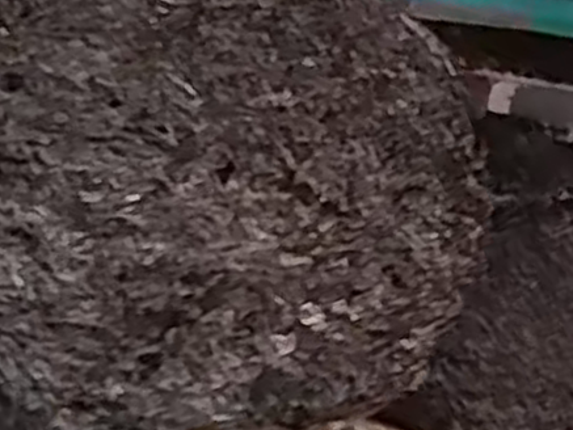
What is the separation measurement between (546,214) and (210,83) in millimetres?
367

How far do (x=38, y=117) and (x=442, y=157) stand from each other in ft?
0.50

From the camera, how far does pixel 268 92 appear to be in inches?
15.56

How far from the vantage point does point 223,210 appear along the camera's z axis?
384 mm

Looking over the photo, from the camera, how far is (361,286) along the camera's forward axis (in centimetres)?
38.8

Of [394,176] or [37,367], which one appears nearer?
[37,367]

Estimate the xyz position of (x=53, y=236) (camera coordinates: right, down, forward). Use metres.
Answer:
(-0.080, 0.007, 0.368)

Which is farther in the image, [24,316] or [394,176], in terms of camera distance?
[394,176]

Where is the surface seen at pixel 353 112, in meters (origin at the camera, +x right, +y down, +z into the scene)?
(0.027, -0.041, 0.402)

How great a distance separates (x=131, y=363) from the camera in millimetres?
365

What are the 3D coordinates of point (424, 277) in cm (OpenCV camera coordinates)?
(5.4, 2.4, 39.3)

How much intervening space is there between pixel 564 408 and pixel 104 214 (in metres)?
0.39

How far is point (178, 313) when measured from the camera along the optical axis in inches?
14.68

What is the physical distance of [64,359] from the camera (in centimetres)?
35.9

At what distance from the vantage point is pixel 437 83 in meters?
0.41

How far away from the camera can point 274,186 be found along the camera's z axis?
1.278 ft

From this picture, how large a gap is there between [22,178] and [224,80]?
8.2 cm

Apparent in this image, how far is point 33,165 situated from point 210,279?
74 millimetres

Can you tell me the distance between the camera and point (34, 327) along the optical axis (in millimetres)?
360

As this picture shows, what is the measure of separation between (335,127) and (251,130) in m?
0.03
